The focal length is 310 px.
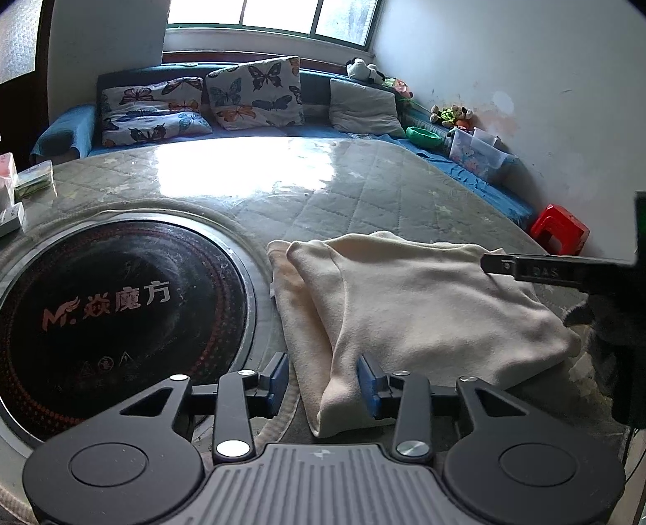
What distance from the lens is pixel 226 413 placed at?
0.072 metres

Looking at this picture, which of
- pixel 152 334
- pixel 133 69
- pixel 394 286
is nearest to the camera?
pixel 152 334

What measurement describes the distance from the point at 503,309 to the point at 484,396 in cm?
19.5

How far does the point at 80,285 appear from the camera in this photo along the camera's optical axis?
19.5cm

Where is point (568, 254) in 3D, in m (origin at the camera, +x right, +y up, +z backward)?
(1.413, 0.078, -1.356)

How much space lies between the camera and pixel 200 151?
42.5cm

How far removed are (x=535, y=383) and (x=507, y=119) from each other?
7.421 ft

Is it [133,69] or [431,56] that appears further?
[431,56]

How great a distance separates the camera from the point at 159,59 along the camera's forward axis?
1.414 m

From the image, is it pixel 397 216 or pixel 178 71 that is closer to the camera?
pixel 397 216

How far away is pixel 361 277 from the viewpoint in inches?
9.06

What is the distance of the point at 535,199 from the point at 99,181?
228.2 cm

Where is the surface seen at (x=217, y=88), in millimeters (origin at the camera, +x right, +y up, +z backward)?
(-630, 1053, -1559)

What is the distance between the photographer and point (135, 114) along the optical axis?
1.283m

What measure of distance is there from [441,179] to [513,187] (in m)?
1.771

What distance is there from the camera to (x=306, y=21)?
2292 mm

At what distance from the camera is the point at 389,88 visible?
2.297 m

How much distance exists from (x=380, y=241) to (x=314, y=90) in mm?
2090

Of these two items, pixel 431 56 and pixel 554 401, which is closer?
pixel 554 401

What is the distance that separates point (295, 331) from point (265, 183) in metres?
0.237

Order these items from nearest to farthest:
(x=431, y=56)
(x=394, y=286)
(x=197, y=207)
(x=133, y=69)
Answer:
1. (x=394, y=286)
2. (x=197, y=207)
3. (x=133, y=69)
4. (x=431, y=56)

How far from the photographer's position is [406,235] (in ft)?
1.128

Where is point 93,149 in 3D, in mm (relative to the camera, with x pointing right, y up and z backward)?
(-1085, 561, -1090)
